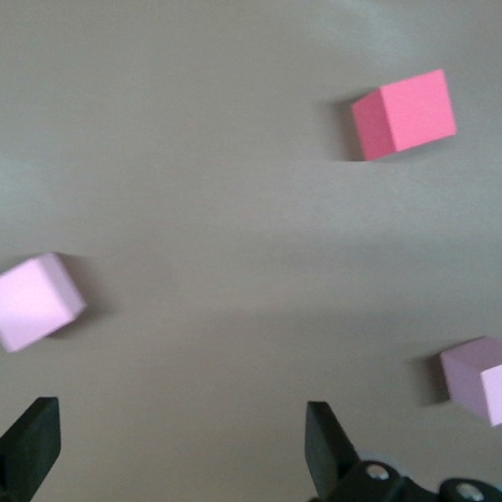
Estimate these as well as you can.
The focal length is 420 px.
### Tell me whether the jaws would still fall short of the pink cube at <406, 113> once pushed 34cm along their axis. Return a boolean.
False

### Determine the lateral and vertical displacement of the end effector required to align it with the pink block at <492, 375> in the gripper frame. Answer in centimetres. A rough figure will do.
29cm to the right; 7cm down

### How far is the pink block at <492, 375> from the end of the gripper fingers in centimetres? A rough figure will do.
About 38cm

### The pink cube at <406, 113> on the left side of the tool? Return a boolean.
False

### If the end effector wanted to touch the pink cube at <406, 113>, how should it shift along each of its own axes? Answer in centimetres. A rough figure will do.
19cm to the right; 18cm up; 23cm forward

